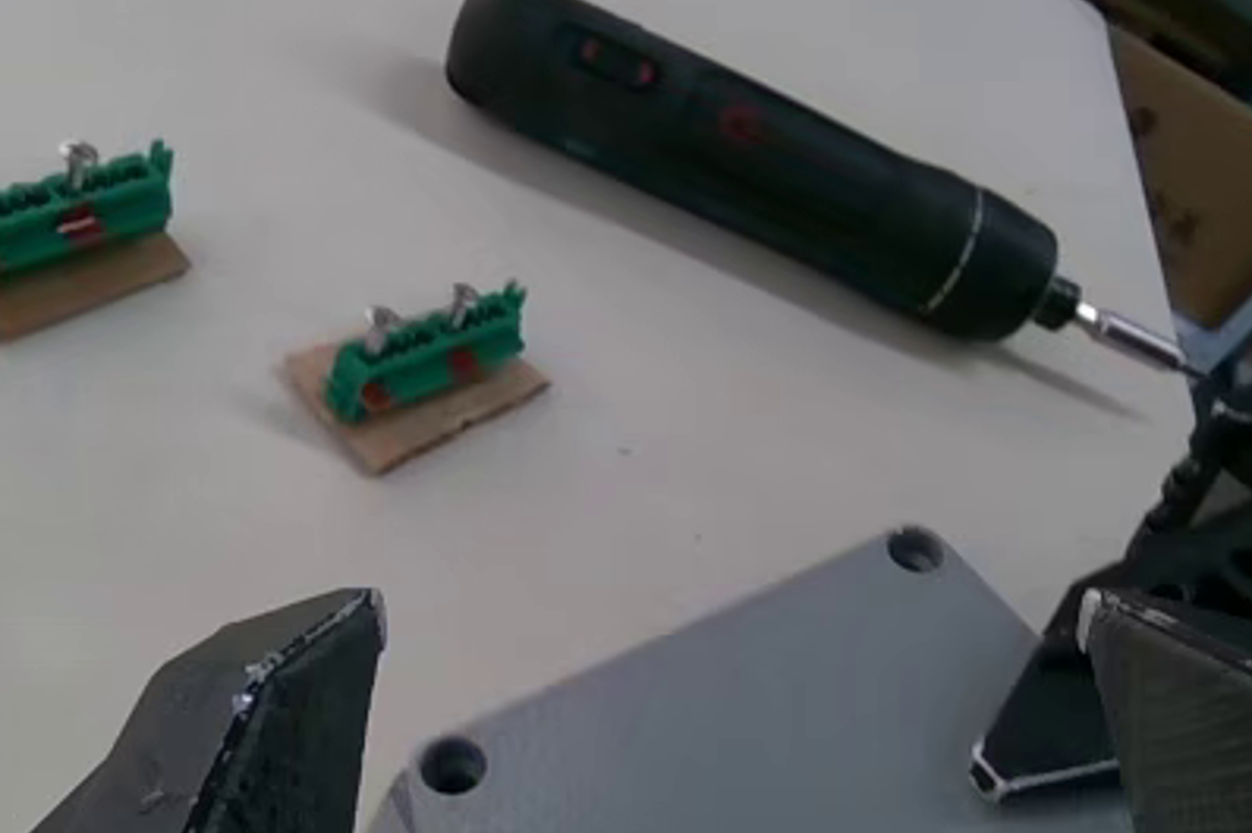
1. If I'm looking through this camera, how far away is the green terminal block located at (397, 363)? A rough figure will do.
9 in
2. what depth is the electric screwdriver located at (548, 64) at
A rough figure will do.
11 in
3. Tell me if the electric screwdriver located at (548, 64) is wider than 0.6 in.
yes
